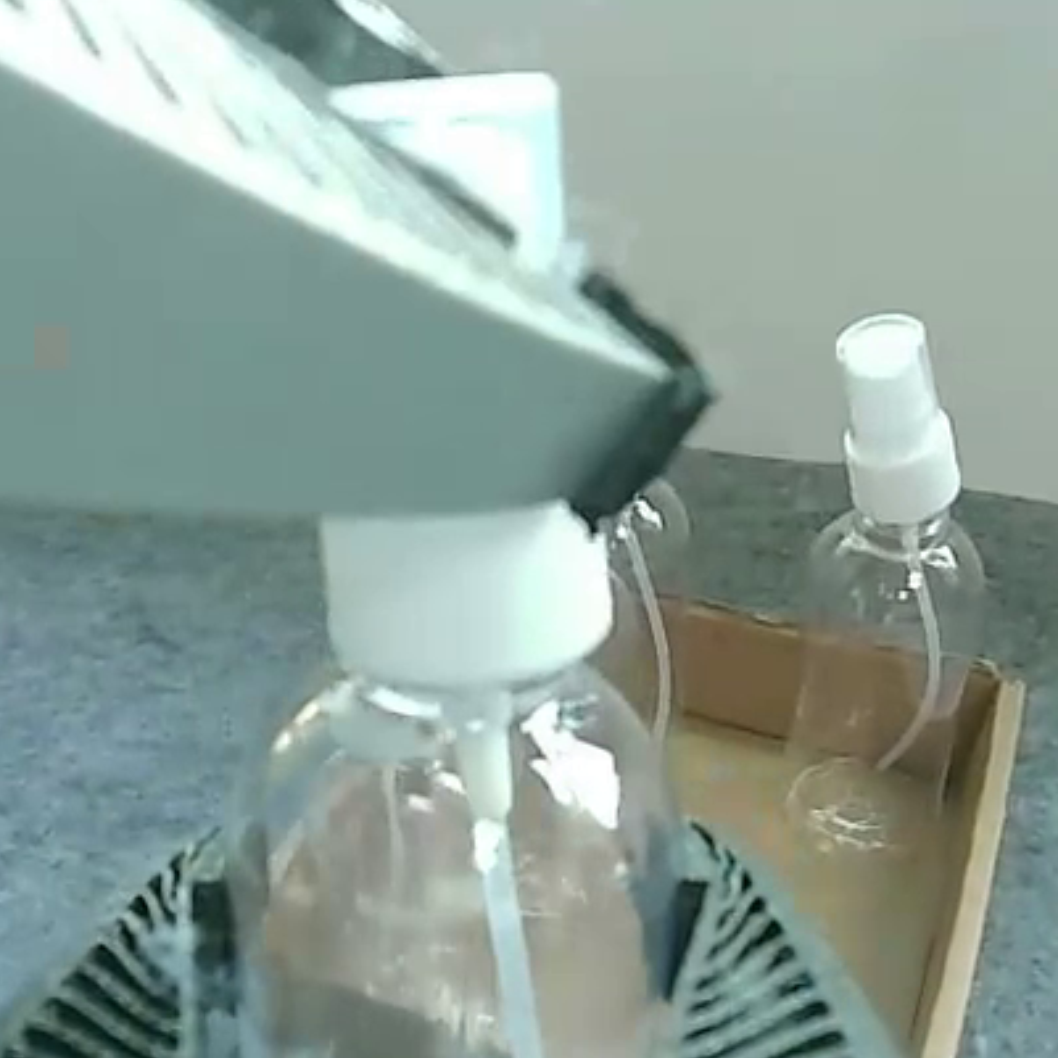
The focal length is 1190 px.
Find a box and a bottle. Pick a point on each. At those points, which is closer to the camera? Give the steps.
Box: at (906, 927), depth ≈ 29.7 cm
Bottle: at (452, 853), depth ≈ 9.8 cm
Comparison: 9.8 < 29.7
Answer: bottle
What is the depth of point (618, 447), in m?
0.08
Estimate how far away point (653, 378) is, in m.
0.08
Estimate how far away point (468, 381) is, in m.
0.07
